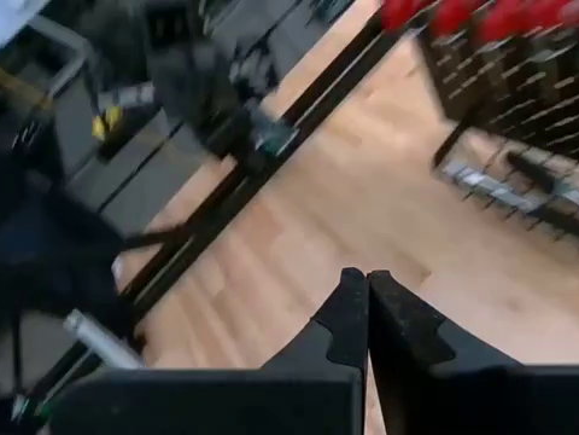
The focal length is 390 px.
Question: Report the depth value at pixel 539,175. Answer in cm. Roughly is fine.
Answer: 39cm

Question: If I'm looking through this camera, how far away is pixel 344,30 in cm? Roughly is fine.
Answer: 77cm

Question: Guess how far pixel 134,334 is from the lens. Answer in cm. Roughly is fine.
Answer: 70cm

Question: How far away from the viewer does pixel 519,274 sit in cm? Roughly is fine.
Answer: 39cm

